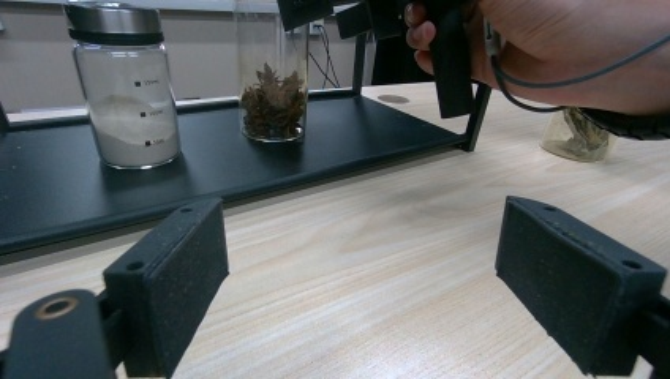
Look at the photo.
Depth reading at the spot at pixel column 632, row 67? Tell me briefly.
0.160 m from the camera.
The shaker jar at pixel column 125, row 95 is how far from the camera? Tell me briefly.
That's 0.226 m.
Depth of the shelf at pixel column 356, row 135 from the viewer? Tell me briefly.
About 0.351 m from the camera.
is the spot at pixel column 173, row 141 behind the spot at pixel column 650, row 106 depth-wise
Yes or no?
Yes.
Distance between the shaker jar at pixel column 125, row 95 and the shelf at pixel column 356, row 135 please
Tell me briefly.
Roughly 0.204 m in a straight line.
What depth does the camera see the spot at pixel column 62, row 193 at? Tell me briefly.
Close to 0.217 m.
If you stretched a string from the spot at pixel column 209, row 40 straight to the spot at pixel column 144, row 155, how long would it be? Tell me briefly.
I'd say 1.392 m.
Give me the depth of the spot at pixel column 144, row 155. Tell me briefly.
Depth: 0.249 m.
